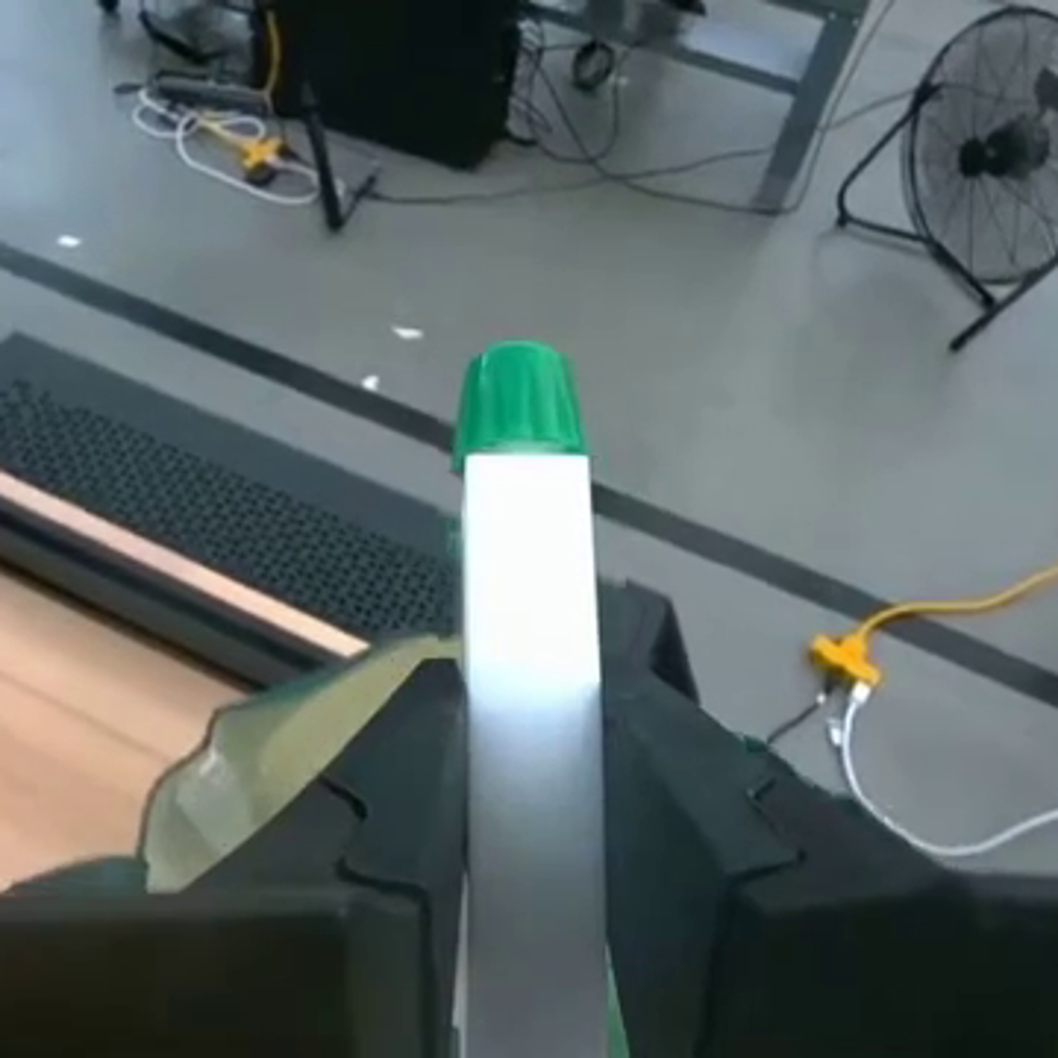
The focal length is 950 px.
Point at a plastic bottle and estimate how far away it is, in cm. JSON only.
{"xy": [524, 677], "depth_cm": 9.6}
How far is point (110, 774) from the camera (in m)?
0.311
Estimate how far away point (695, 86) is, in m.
2.845
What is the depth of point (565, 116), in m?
2.617
